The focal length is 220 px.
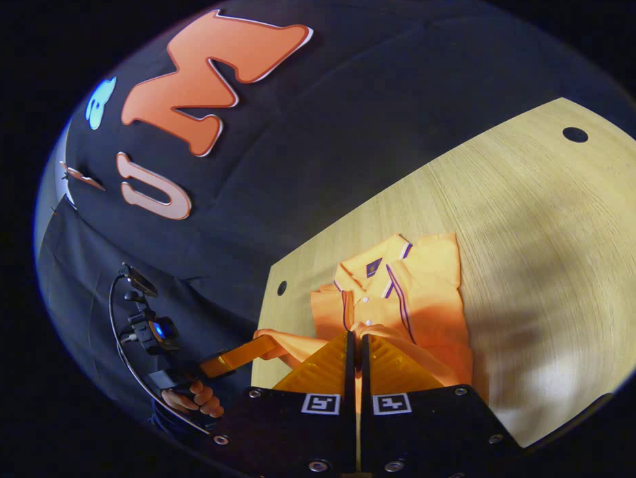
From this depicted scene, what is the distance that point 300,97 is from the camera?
11.57 inches

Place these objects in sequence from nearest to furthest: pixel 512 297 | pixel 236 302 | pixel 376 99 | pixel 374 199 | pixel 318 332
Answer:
pixel 512 297
pixel 376 99
pixel 318 332
pixel 374 199
pixel 236 302

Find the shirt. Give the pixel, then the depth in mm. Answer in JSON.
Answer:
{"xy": [414, 293], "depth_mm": 272}

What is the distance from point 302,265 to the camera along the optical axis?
62.4cm

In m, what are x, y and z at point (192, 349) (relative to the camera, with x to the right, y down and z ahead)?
(-0.708, 0.648, 0.901)

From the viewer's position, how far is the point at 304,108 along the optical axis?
0.315 m

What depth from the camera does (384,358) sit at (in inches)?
3.91

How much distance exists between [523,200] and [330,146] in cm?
35.0

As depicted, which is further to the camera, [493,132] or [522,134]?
[493,132]

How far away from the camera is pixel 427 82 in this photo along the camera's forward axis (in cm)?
23.9

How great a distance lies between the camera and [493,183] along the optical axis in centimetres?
26.2

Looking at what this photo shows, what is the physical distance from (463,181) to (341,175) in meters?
0.254

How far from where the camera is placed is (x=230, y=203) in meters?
0.543

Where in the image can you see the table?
(564, 231)

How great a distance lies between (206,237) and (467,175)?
0.749 m

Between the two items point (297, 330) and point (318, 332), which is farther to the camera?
point (297, 330)

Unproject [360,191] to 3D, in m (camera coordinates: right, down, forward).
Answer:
(0.100, -0.129, 0.504)

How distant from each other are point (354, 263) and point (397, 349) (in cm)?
33.2

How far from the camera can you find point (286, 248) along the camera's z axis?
2.488 ft
